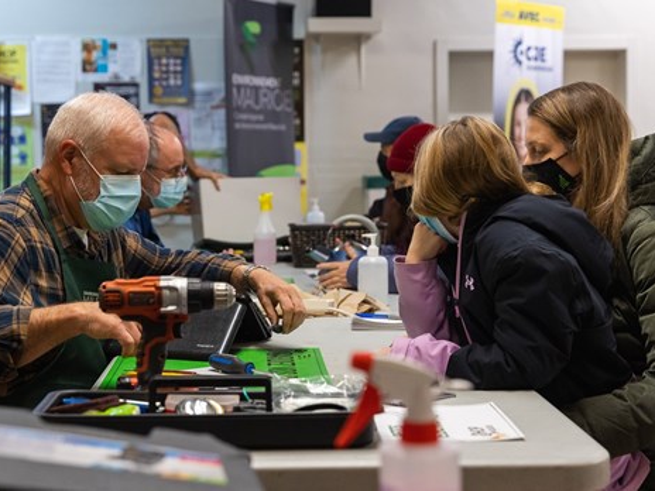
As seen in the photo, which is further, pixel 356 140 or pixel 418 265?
pixel 356 140

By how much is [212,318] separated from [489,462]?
48.3 inches

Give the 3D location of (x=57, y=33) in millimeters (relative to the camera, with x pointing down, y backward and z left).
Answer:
(-1330, -6162, 1691)

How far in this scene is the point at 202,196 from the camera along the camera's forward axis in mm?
4819

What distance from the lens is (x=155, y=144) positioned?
3.64 m

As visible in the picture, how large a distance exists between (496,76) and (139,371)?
4.56 metres

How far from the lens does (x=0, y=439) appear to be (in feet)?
2.50

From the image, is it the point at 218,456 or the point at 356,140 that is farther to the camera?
the point at 356,140

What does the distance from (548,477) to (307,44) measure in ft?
17.9

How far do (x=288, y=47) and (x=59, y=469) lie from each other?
18.7 ft

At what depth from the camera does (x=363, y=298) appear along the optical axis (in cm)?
289

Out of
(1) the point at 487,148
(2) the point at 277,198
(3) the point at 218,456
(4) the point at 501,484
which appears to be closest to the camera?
(3) the point at 218,456

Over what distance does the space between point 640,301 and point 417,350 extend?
542mm

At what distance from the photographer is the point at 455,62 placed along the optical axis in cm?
676

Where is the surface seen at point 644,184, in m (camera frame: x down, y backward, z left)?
(-0.14, -2.26, -0.71)

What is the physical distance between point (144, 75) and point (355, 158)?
1.47m

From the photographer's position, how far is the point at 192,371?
191cm

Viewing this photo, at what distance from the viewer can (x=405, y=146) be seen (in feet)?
12.7

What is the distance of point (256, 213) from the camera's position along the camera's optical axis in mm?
4904

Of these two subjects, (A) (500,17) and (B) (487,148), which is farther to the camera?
(A) (500,17)

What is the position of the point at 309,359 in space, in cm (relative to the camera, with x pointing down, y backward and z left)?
(24, -209, 4)

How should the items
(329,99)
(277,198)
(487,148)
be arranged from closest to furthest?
(487,148), (277,198), (329,99)

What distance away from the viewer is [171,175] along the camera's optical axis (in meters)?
3.85
